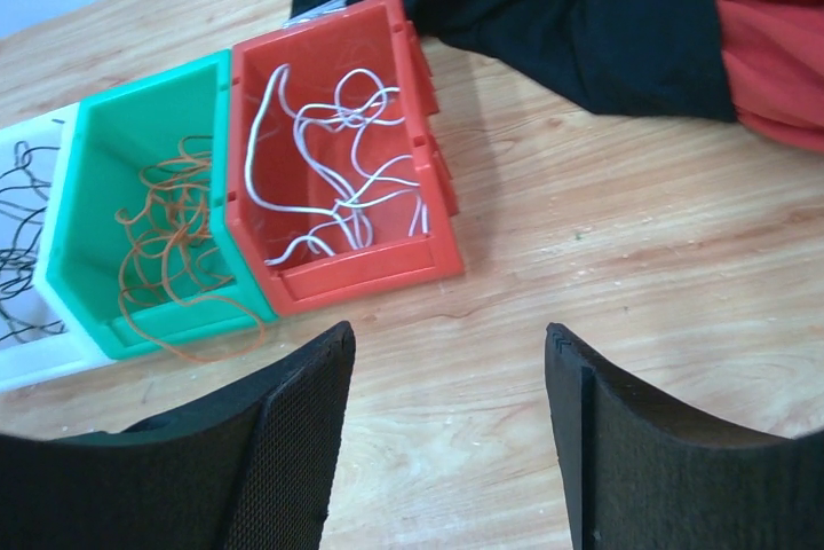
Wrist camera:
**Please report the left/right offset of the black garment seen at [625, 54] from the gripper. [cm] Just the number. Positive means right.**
9.7

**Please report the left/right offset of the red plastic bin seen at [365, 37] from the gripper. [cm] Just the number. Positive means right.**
-6.5

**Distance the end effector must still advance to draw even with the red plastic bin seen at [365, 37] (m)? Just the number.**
0.251

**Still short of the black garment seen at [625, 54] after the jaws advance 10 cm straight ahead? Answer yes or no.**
yes

